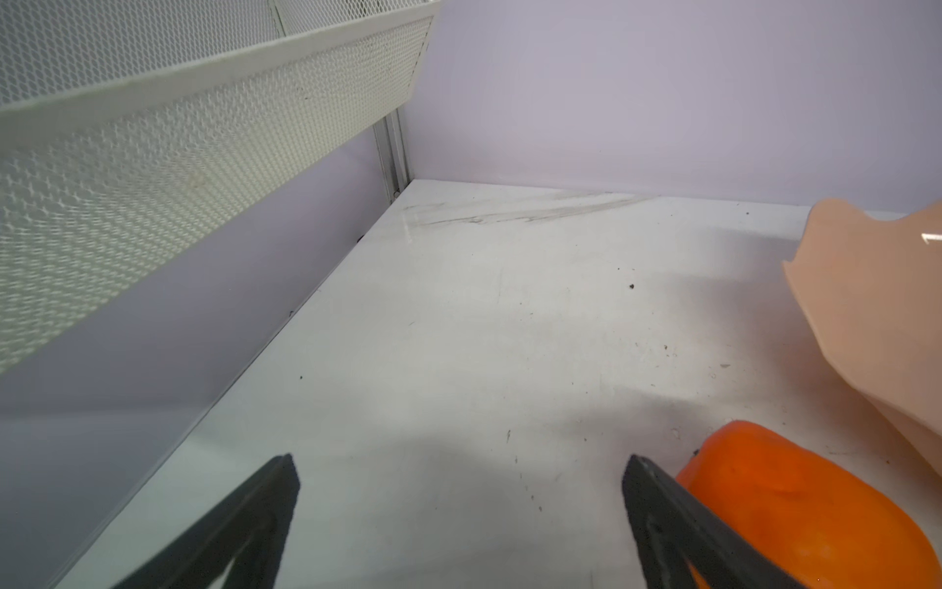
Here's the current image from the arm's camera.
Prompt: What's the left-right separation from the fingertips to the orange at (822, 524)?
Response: right: 4.4 in

